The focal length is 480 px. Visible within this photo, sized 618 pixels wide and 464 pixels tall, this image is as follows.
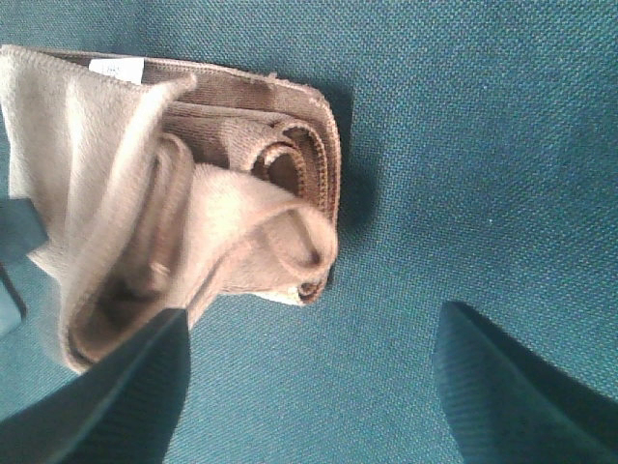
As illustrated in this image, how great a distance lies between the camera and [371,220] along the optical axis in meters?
0.219

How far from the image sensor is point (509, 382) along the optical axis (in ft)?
0.274

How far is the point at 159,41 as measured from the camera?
25.3 cm

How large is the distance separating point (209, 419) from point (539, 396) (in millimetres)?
230

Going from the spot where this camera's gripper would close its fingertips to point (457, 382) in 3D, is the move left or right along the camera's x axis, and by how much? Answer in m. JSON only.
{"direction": "right", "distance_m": 0.032}

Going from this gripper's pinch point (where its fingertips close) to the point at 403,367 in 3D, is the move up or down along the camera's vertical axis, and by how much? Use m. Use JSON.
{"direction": "down", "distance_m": 0.038}

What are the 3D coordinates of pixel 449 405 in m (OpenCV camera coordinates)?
(0.032, 0.044, 0.112)

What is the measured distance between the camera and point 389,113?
210 millimetres

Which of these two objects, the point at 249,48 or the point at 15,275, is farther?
the point at 15,275

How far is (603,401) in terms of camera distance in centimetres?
7.5

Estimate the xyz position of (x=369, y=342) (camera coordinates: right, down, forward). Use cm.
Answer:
(2.8, 5.9, 22.6)

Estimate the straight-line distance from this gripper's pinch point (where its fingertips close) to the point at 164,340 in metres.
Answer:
0.036

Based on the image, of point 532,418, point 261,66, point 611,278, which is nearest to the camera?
point 532,418

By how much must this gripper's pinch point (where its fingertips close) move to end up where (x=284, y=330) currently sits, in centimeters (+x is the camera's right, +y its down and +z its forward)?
(-1.3, 2.6, 12.3)

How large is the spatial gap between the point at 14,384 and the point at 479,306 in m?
0.319

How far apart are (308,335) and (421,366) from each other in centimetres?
5.5

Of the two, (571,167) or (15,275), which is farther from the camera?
(15,275)

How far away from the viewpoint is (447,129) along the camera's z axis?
0.658 ft

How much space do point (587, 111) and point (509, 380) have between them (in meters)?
0.135

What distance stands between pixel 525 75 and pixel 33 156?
0.216 meters

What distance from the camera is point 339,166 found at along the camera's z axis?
0.707 ft

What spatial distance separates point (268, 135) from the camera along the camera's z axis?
0.637 ft

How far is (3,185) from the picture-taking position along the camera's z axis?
1.048 feet

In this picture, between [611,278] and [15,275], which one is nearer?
[611,278]

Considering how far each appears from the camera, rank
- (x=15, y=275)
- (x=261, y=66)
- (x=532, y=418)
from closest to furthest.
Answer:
1. (x=532, y=418)
2. (x=261, y=66)
3. (x=15, y=275)

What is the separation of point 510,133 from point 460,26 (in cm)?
4.7

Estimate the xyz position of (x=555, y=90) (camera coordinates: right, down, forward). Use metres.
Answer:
(0.092, -0.047, 0.183)
